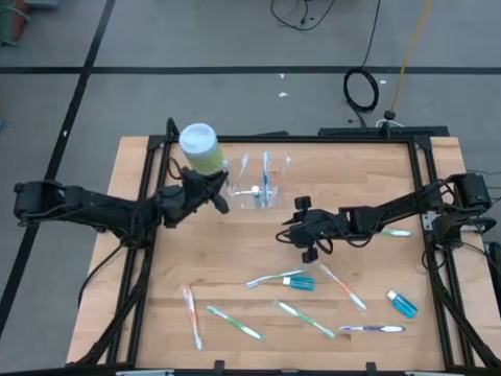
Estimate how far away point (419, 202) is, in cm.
70.2
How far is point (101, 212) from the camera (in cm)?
77.8
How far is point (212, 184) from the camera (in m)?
0.90
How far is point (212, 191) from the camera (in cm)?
90.1
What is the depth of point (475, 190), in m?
0.67
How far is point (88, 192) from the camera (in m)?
0.75
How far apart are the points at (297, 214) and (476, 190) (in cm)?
42.1
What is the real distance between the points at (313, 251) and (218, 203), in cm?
28.7
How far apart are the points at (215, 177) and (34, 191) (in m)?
0.41
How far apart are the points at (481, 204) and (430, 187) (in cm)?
10.2
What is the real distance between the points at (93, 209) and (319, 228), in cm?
51.9
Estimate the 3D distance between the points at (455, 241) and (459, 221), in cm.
12.8
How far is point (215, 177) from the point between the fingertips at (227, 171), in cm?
4.0
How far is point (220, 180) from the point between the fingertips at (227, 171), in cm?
4.1
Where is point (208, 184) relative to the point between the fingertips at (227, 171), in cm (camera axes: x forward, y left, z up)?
-2.2, 5.0, -3.7
